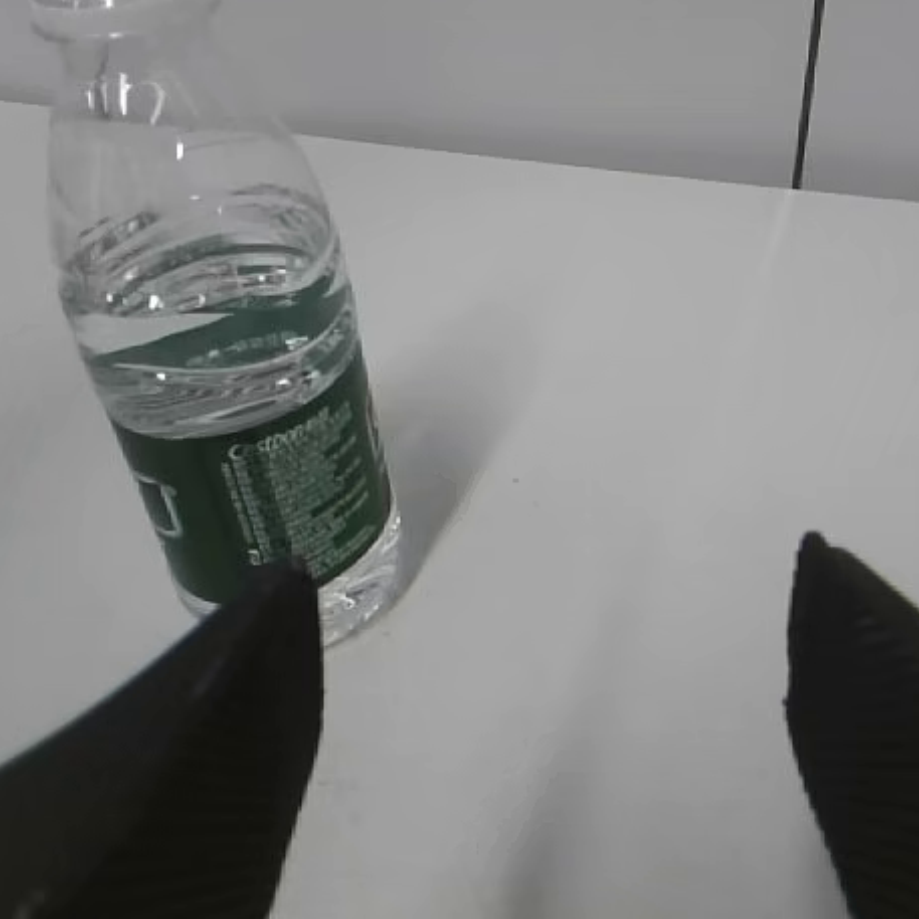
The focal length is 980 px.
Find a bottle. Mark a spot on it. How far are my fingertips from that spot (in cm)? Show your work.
Where the fingertips would meet: pixel (553, 606), depth ≈ 12.1 cm
Bottle: pixel (228, 338), depth ≈ 20.0 cm
Forward = object depth - fingertip depth = 20.0 - 12.1 = 7.9 cm
Right of the fingertips ≈ -6.6 cm
Down from the fingertips ≈ -3.8 cm
Straight-line distance = √(forward² + right² + down²) = √(7.9² + (-6.6)² + (-3.8)²) = 11.0 cm
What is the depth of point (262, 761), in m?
0.099
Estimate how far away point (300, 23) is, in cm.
52.4
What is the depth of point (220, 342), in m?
0.199
